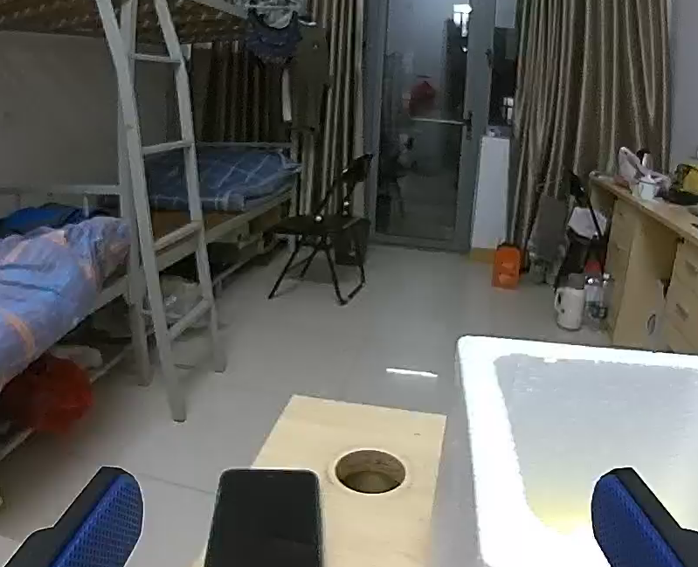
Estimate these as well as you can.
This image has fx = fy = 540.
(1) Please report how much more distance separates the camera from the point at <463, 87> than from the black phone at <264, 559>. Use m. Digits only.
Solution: 3.18
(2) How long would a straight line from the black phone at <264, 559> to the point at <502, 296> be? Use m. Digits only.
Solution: 2.88
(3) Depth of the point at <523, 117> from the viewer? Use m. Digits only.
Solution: 3.28
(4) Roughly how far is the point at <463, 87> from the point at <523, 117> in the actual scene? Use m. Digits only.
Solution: 0.49
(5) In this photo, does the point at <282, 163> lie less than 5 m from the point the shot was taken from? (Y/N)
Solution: Y
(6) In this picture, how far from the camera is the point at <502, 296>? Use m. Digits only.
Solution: 3.03
